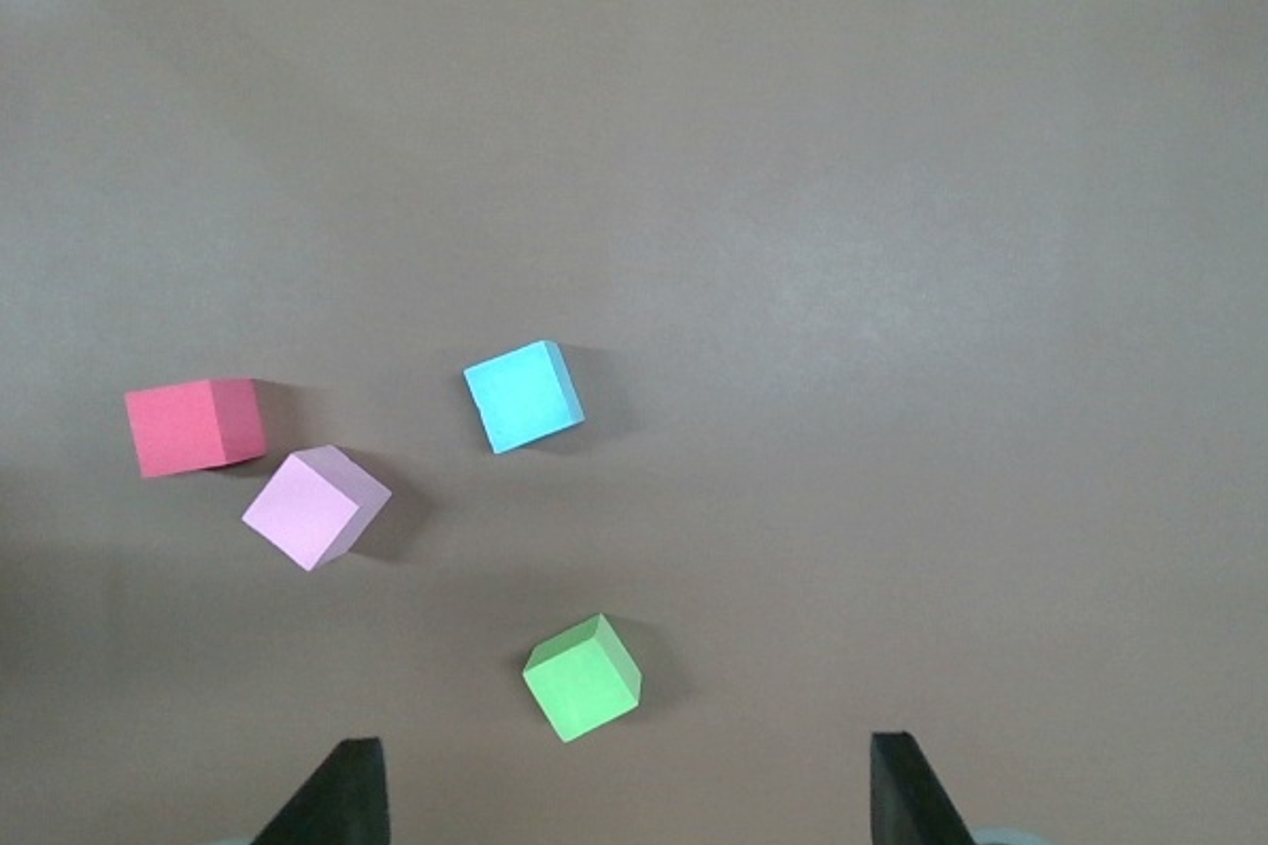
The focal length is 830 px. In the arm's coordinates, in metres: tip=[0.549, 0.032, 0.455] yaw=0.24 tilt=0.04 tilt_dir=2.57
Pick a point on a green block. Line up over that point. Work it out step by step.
Green block: pixel (584, 677)
Going straight down, the gripper lands at: (683, 473)
Gap right in the image ~ -0.069 m
Gap up in the image ~ -0.135 m
Image right, in the arm's axes = (cos(yaw), sin(yaw)) = (cos(0.24), sin(0.24)) = (0.971, 0.238)
Image up, in the arm's axes = (-sin(yaw), cos(yaw)) = (-0.238, 0.971)
Move = gap right * image right + gap up * image up = -0.069 * (0.971, 0.238) + (-0.135) * (-0.238, 0.971) = (-0.035, -0.148) m
Goal = tip + move = (0.549, 0.032) + (-0.035, -0.148) = (0.514, -0.116) m
Distance to move = sqrt((-0.035)**2 + (-0.148)**2) = 0.152 m
Lined up before moving (within 0.02 m)? 0.152 >= 0.02, so no
